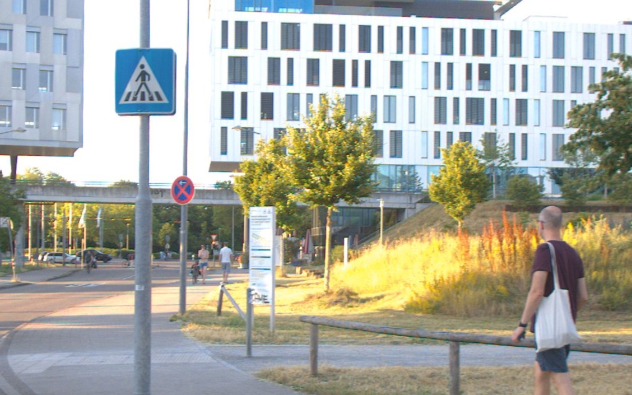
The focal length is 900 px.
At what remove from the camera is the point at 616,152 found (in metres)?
9.59

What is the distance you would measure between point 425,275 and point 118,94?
46.1 ft

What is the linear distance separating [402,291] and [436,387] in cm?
1490

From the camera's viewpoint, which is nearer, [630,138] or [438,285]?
[630,138]

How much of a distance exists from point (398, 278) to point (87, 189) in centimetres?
5583

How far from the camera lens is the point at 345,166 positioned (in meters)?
23.9

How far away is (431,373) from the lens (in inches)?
433

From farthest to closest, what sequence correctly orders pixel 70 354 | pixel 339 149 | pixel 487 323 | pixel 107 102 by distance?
pixel 339 149 → pixel 487 323 → pixel 70 354 → pixel 107 102

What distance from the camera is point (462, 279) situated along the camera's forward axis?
20.7 meters

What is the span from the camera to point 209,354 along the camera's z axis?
13.0 metres

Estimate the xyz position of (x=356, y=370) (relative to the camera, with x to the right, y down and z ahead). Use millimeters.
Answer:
(501, 2030, 11128)

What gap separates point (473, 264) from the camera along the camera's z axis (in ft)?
74.8

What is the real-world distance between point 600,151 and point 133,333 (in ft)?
31.3

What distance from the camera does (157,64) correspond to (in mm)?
8553

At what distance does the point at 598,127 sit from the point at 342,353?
18.8 ft

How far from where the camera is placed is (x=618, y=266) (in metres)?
21.2

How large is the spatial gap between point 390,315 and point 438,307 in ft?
3.76

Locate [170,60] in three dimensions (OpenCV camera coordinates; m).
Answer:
(-1.38, -1.23, 8.57)

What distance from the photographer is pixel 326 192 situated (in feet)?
77.2

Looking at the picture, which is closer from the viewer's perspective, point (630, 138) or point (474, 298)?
point (630, 138)

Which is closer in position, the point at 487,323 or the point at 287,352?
the point at 287,352

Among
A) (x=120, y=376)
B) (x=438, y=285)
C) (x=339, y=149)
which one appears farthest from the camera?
(x=339, y=149)

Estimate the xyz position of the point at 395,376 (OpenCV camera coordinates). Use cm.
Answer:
(96, 204, 1078)
